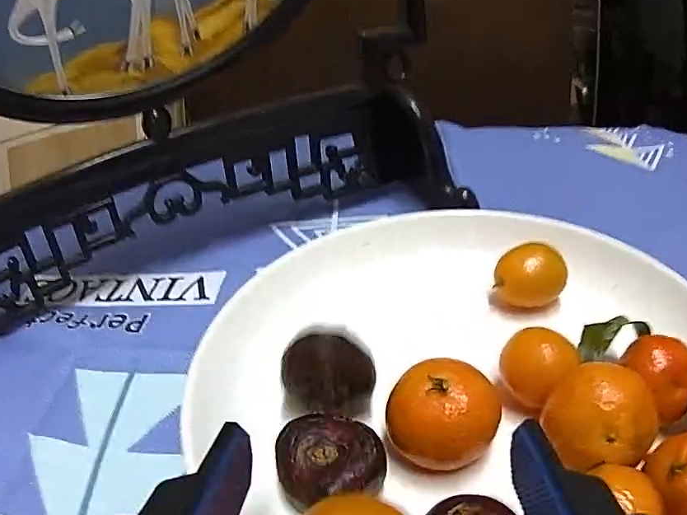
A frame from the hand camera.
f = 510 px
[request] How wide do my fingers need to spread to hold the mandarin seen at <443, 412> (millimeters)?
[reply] about 41 millimetres
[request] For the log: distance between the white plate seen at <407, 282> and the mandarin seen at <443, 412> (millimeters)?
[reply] about 120 millimetres
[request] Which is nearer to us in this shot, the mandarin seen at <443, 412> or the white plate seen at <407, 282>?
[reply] the mandarin
